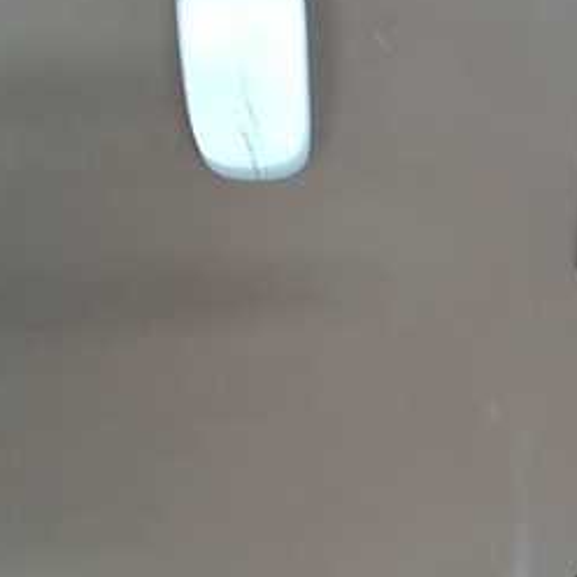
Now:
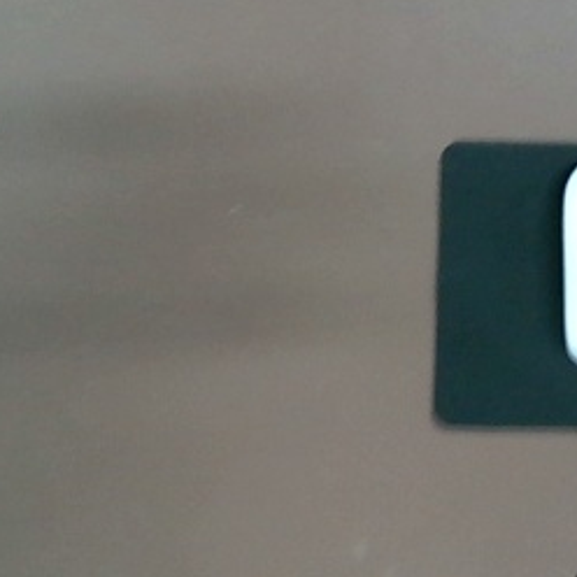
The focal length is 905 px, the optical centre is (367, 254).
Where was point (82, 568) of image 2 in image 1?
[200, 435]
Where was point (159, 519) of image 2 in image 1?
[283, 383]
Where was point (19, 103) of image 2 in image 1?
out of view
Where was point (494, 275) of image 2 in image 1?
out of view
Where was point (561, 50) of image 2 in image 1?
out of view
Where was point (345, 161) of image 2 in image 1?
out of view
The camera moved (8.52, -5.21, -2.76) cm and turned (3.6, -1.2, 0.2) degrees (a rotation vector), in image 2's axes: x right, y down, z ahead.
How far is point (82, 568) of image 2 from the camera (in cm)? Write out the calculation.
Same point in image 1: (200, 435)
Lens distortion: small
Corrected for the turn = (200, 435) rotated by (-3.6, 1.2, -0.2) degrees = (218, 495)
Disparity in x = 218 - 82 = 136 px
Pixels from centre = 218 - 367 = -149 px
Depth = (focal length · move right - pixels from centre · move ahead) / disparity = (905 · 8.52 - (-149) · (-2.76)) / 136 = (7710.6 - 411.24) / 136 = 7299.36 / 136 = 53.7 cm
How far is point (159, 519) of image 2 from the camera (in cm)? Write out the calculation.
Same point in image 1: (283, 383)
Lens distortion: small
Corrected for the turn = (283, 383) rotated by (-3.6, 1.2, -0.2) degrees = (302, 442)
Disparity in x = 302 - 159 = 143 px
Pixels from centre = 302 - 367 = -65 px
Depth = (focal length · move right - pixels from centre · move ahead) / disparity = (905 · 8.52 - (-65) · (-2.76)) / 143 = (7710.6 - 179.4) / 143 = 7531.2 / 143 = 52.7 cm
